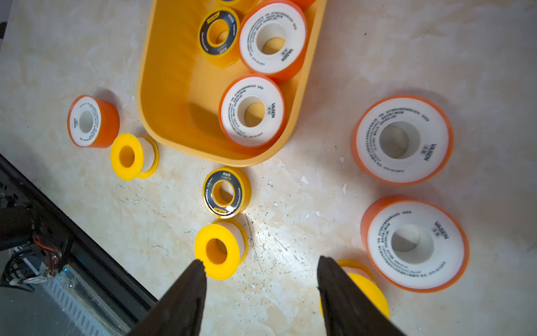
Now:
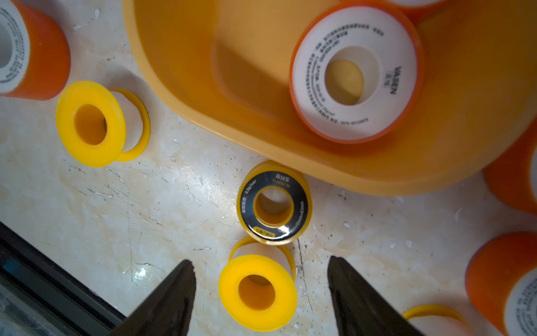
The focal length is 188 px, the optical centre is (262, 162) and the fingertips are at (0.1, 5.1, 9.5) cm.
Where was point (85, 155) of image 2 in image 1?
[124, 174]
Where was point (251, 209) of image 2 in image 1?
[211, 196]
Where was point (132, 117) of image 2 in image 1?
[148, 150]
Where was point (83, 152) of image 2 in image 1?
[123, 172]
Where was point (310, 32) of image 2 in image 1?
[227, 93]
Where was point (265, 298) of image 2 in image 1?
[222, 256]
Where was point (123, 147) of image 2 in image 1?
[143, 167]
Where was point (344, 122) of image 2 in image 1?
[250, 136]
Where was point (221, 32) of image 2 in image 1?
[192, 97]
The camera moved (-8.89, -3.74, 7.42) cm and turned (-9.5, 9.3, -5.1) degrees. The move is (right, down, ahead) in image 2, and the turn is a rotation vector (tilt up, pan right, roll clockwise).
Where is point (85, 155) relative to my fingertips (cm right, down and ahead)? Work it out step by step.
Match in image 1: (124, 174)
Lens distortion: small
Without the rotation = (124, 174) rotated by (9.5, -9.3, 5.1) degrees = (69, 126)
Shift in y = 126 − 155 = -29 px
Pixels from centre = 126 − 162 = -36 px
Depth = (focal length × move down − pixels from centre × move ahead) ÷ shift = (188 × (-3.74) − (-36) × 7.42) ÷ (-29) = (-703.12 − (-267.12)) ÷ (-29) = -436 ÷ (-29) = 15.0 cm
Right of the camera = (x − centre x) × depth ÷ focal length = (85 − 262) × 15.0 ÷ 188 = -14.1 cm
Down from the camera = (y − centre y) × depth ÷ focal length = (155 − 162) × 15.0 ÷ 188 = -0.6 cm
From the fingertips = (right, down, depth) − fingertips = (-14.1, -0.6, 15.0) − (0.1, 5.1, 9.5) = (-14.2, -5.7, 5.5) cm
Between the fingers? no
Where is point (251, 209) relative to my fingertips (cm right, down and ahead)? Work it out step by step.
Match in image 1: (211, 196)
Lens distortion: small
Without the rotation = (211, 196) rotated by (9.5, -9.3, 5.1) degrees = (176, 159)
Shift in x = 176 − 251 = -75 px
Pixels from centre = 176 − 262 = -86 px
Depth = (focal length × move right − pixels from centre × move ahead) ÷ shift = (188 × (-8.89) − (-86) × 7.42) ÷ (-75) = (-1671.32 − (-638.12)) ÷ (-75) = -1033.2 ÷ (-75) = 13.8 cm
Right of the camera ≈ -0.8 cm
Down from the camera ≈ 3.2 cm
From the fingertips = (right, down, depth) − fingertips = (-0.8, 3.2, 13.8) − (0.1, 5.1, 9.5) = (-0.9, -1.9, 4.3) cm
Between the fingers? no
